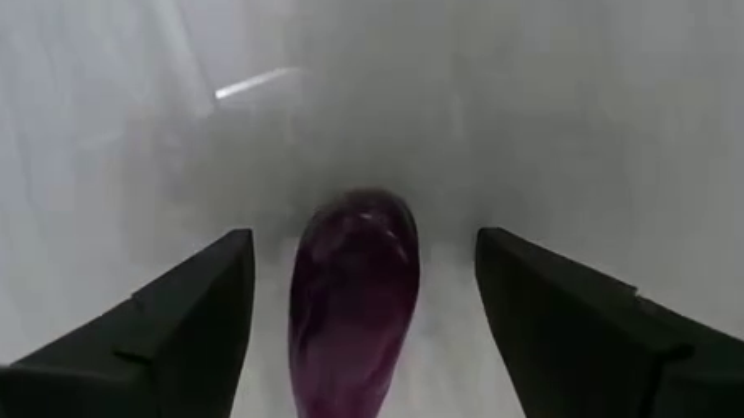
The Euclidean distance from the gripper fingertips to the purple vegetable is 0.019 m.
